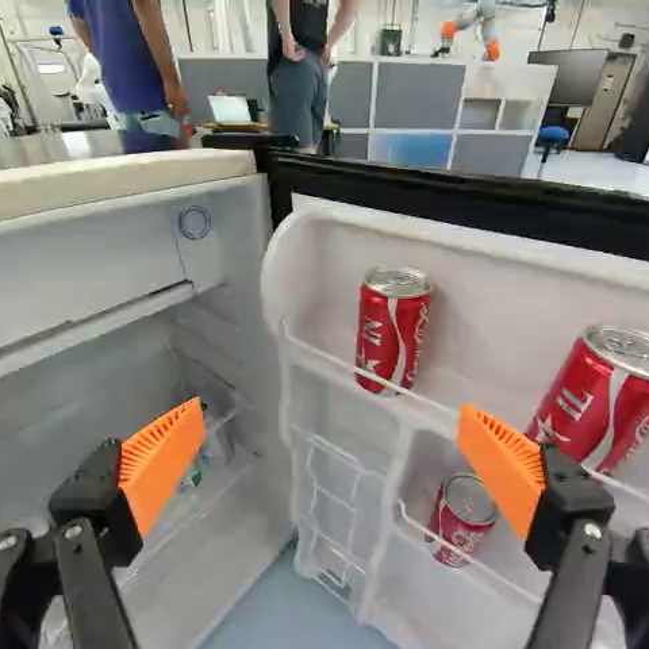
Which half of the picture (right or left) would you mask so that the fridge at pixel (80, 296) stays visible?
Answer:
right
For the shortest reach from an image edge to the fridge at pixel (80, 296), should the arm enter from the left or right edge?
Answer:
left
